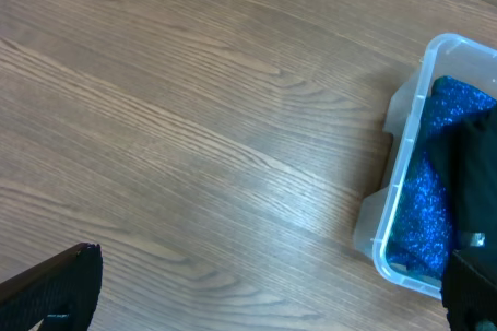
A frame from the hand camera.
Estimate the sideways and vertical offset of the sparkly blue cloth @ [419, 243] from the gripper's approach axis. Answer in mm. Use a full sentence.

The in-plane displacement from the gripper axis to the sparkly blue cloth @ [419, 243] amounts to 152 mm right and 178 mm down.

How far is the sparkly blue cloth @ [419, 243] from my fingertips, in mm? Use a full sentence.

The gap between the jaw tips and the sparkly blue cloth @ [419, 243] is about 311 mm.

